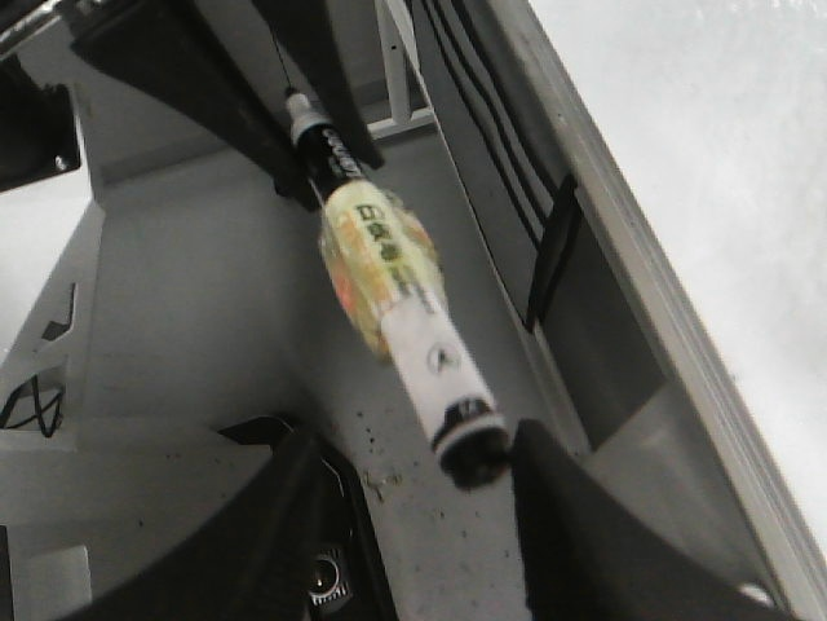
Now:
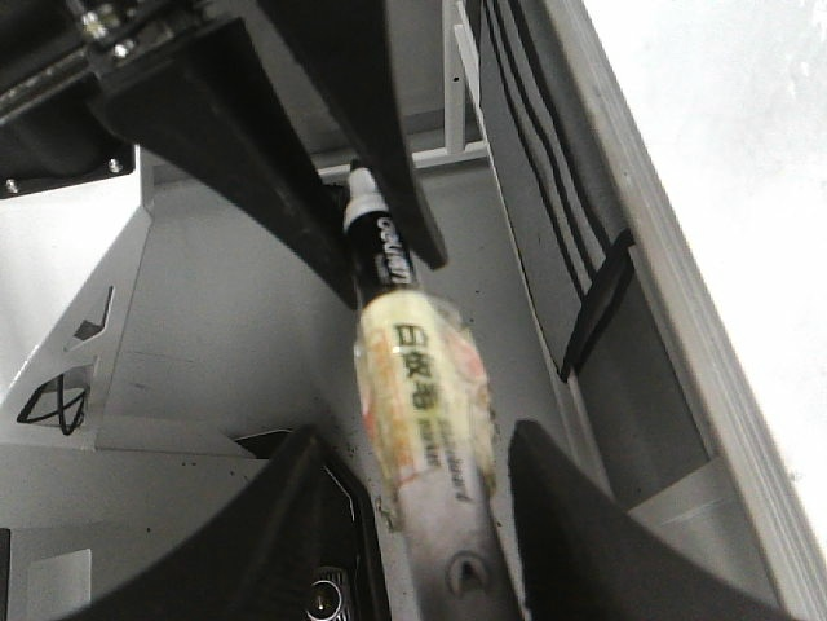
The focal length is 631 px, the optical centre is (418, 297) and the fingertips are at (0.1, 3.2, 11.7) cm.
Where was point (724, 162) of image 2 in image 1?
[646, 92]
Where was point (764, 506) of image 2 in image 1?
[711, 408]
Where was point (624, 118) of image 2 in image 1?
[552, 61]
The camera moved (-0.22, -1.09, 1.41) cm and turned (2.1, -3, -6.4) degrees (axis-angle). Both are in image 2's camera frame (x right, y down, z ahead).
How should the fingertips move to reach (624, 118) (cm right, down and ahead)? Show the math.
Same point in image 1: (552, 61)
Lens distortion: small, but the point shifts too little to triangulate reliably
Depth ~ 30.7 cm
Right of the camera ~ 9.9 cm
Down from the camera ~ -8.6 cm
From the fingertips = (right, down, depth) - fingertips = (9.9, -8.6, 30.7) - (0.1, 3.2, 11.7) = (9.8, -11.8, 19.0) cm
Is that point where the fingertips would close? no
